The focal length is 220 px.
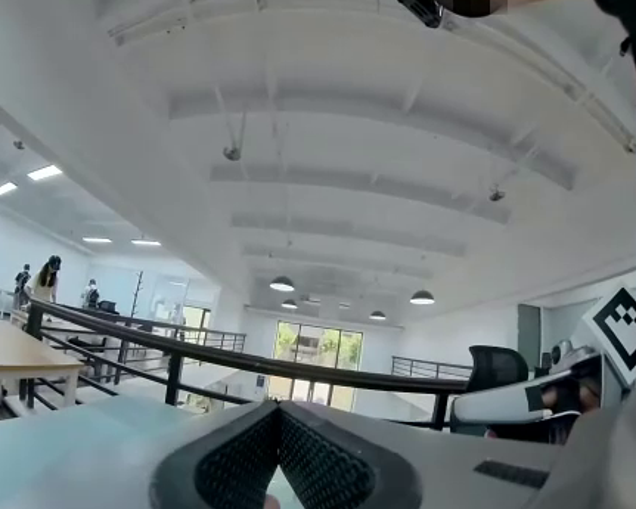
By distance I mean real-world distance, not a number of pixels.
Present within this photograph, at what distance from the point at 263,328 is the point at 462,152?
661.1cm

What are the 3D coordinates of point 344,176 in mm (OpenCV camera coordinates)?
(476, -1363, 3917)

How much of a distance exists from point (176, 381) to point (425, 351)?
6946 millimetres

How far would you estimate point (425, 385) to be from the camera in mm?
998

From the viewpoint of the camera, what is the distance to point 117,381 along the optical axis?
5.998ft

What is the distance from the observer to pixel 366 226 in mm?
5225

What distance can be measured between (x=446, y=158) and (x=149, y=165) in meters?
4.117

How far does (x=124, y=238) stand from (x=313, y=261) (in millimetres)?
5218

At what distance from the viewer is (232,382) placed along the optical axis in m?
7.199

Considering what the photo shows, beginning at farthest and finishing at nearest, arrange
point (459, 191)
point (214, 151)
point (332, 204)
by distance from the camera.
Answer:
point (332, 204), point (459, 191), point (214, 151)

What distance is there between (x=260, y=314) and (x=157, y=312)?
3285mm

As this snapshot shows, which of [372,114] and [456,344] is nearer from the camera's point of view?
[372,114]

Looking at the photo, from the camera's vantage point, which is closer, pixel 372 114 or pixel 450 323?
pixel 372 114

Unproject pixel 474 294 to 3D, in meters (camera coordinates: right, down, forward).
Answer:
(3.769, 0.821, 4.899)

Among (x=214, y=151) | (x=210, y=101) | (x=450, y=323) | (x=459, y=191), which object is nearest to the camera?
(x=210, y=101)

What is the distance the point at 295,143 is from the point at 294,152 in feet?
0.633

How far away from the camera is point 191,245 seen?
3608 mm

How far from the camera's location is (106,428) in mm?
346

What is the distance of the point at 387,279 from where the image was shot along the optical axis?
22.568 ft

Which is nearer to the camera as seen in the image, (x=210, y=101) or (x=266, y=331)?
(x=210, y=101)

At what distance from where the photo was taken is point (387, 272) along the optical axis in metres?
6.355

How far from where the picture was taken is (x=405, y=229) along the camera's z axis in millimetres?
5090

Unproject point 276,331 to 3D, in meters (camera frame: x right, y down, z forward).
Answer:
(-1.291, 2.451, 6.737)
